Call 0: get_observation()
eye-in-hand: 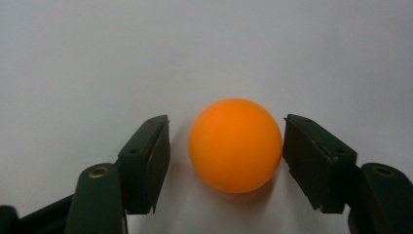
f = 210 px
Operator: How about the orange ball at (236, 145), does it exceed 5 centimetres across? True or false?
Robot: False
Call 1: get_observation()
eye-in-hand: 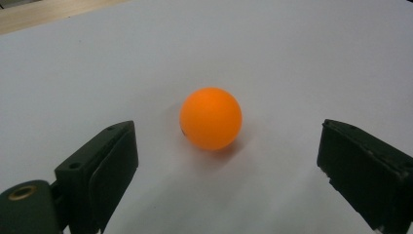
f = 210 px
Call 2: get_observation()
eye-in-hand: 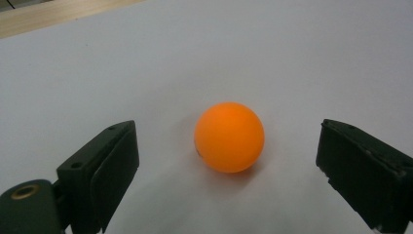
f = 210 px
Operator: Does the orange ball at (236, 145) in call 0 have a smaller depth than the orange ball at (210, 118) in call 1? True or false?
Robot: True
